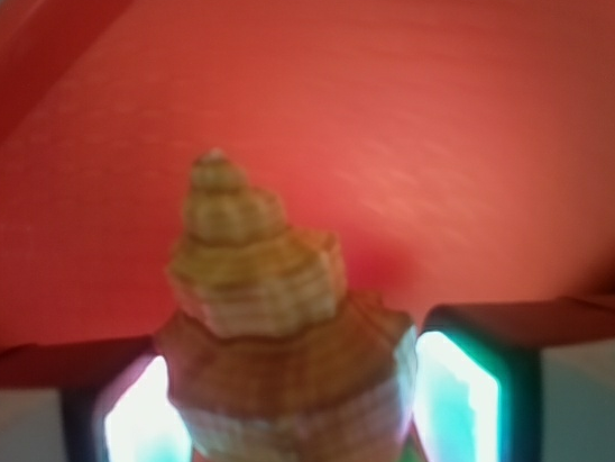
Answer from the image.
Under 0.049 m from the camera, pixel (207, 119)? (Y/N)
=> N
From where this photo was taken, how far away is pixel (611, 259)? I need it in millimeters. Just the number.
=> 102
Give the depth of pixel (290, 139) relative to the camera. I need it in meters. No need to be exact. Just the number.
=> 0.10
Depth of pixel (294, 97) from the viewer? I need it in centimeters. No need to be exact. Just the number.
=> 10
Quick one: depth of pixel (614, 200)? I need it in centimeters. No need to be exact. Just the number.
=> 10
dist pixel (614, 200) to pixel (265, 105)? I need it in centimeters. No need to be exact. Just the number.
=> 10
